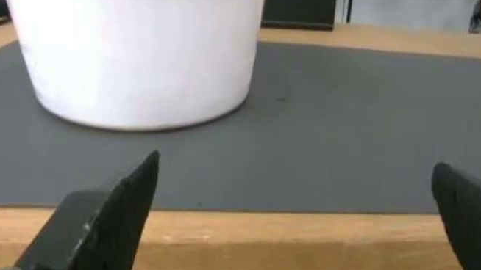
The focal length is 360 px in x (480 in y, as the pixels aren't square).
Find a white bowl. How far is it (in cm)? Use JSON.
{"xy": [135, 42], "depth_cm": 24.4}
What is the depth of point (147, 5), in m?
0.235
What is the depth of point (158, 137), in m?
0.279
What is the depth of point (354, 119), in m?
0.342
